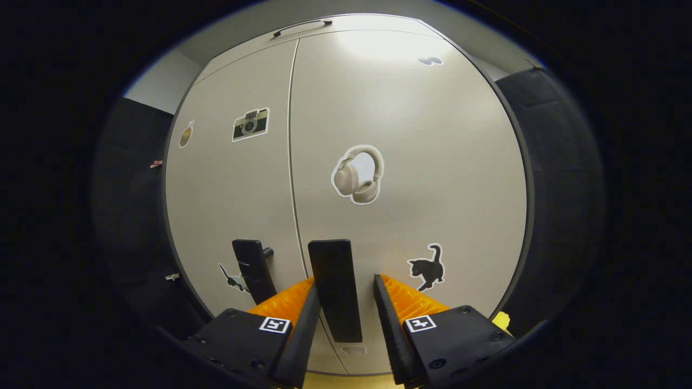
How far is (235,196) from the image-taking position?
0.507 ft

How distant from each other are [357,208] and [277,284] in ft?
0.416

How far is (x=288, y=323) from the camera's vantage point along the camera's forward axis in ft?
0.201

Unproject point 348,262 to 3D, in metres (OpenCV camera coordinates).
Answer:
(0.001, 0.051, 0.114)

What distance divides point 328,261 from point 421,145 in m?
0.134

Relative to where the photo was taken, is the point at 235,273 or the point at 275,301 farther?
the point at 235,273

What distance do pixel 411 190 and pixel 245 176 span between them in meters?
0.159

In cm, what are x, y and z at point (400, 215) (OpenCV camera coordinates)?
(4.6, 1.6, 14.2)

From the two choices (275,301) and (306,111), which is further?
(306,111)

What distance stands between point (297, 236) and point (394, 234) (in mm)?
87

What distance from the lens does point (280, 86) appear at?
0.481ft

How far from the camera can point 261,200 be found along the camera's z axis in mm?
152

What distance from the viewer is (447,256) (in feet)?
0.457

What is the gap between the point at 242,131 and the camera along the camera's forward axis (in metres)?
0.151

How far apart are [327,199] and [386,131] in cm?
8.7

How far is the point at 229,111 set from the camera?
0.500ft

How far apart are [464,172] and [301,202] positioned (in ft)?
0.506

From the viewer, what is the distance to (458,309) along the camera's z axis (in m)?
0.058

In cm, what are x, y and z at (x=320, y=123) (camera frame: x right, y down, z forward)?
(-2.4, -7.8, 14.5)

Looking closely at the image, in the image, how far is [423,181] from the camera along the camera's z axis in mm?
139
